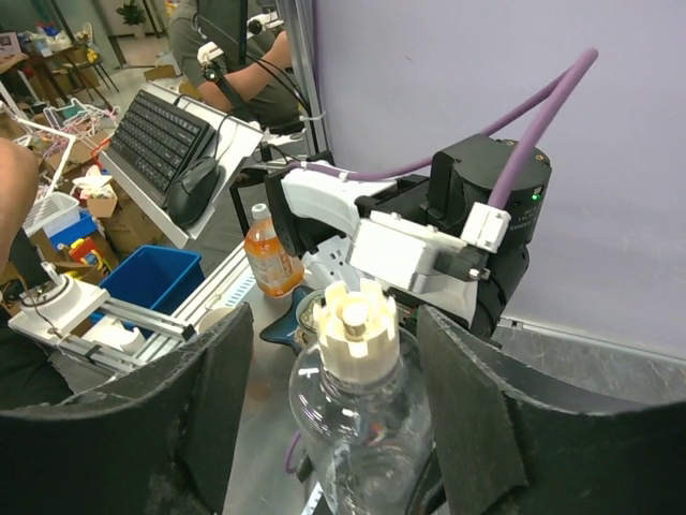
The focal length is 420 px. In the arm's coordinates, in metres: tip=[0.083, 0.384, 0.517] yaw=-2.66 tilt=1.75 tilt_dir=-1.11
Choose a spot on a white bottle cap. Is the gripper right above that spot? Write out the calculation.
White bottle cap: at (356, 324)
Where the gripper would land: (337, 326)
Error right in the image ~ 0.008 m
Error up in the image ~ -0.003 m
Image right, in the arm's axes = (cos(yaw), sin(yaw)) = (cos(-2.66), sin(-2.66)) = (-0.886, -0.463)
Image up, in the arm's axes = (-sin(yaw), cos(yaw)) = (0.463, -0.886)
Move = error right * image right + error up * image up = 0.008 * (-0.886, -0.463) + (-0.003) * (0.463, -0.886) = (-0.008, -0.001) m
Goal = tip + move = (0.083, 0.384) + (-0.008, -0.001) = (0.075, 0.383) m
Length of the move = sqrt((-0.008)**2 + (-0.001)**2) = 0.008 m
Lined up (within 0.02 m)? 0.008 < 0.02, so yes
